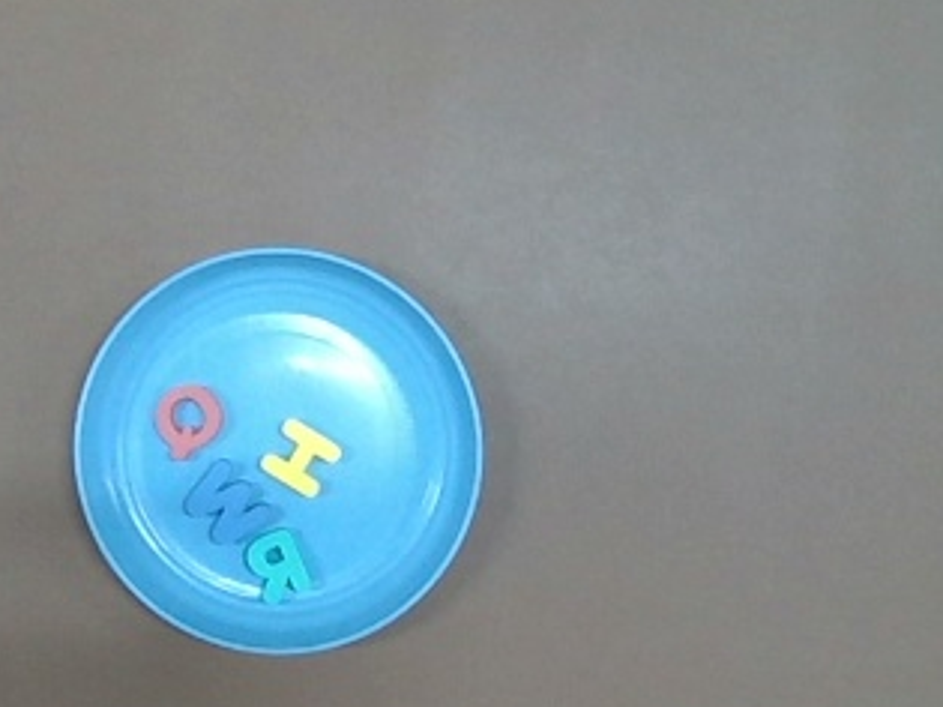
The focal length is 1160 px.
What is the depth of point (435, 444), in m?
0.57
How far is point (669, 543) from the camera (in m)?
0.58
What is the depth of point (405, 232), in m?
0.57
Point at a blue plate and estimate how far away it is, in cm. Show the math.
Pixel: (279, 420)
Endpoints: (76, 450), (480, 450)
Size in pixels = 480 - 76 = 404 px
Actual size ≈ 19.7 cm
Depth = focal length × actual size / size in pixels = 1160 × 19.7 / 404 = 56.6 cm
